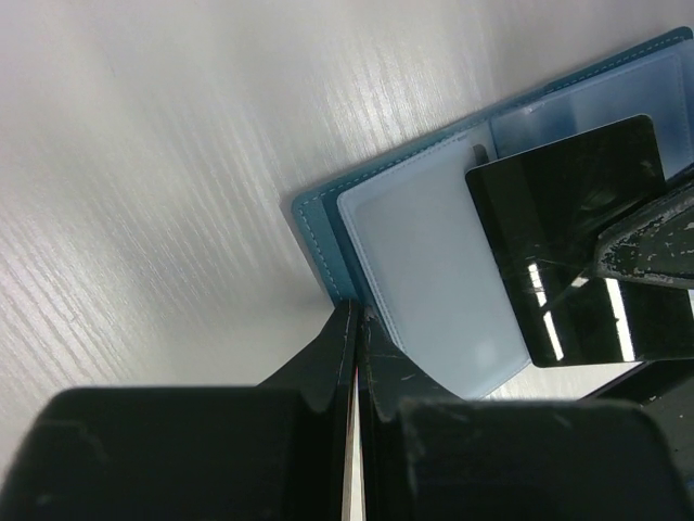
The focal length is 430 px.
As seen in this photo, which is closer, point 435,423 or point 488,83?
point 435,423

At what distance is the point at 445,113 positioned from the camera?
14.7 cm

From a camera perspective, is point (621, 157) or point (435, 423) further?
point (621, 157)

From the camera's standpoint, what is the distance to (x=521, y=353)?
0.573 ft

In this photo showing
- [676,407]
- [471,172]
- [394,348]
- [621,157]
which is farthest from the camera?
[676,407]

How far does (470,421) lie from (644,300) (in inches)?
5.35

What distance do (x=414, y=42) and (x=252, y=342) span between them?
115mm

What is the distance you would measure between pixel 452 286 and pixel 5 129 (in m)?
0.146

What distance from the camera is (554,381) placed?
0.190 meters

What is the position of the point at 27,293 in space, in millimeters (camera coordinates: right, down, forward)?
(-97, 10, 125)

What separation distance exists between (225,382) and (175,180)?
7.1cm

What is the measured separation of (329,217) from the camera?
0.141 metres

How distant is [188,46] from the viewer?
0.121 meters

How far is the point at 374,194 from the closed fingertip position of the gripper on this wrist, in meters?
0.042

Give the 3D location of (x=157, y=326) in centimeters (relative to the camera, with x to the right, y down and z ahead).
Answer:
(-6.4, 2.1, 13.8)

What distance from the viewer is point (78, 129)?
119mm

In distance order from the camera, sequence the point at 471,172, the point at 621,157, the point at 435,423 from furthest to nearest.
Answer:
the point at 471,172 > the point at 621,157 > the point at 435,423

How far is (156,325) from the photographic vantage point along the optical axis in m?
0.137

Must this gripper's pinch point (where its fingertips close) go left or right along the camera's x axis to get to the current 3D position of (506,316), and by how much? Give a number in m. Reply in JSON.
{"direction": "right", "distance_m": 0.060}

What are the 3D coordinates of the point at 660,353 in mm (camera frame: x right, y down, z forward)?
(105, 31, 142)

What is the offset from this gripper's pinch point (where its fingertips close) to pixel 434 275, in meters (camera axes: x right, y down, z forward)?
(0.029, -0.014, 0.006)

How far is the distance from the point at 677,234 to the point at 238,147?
0.131 meters

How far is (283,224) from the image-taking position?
0.141 meters

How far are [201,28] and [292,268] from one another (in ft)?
0.253

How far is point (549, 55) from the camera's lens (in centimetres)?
15.2

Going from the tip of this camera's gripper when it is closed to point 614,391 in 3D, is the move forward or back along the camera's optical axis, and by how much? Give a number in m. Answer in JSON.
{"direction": "forward", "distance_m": 0.054}

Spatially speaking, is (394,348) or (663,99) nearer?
(394,348)
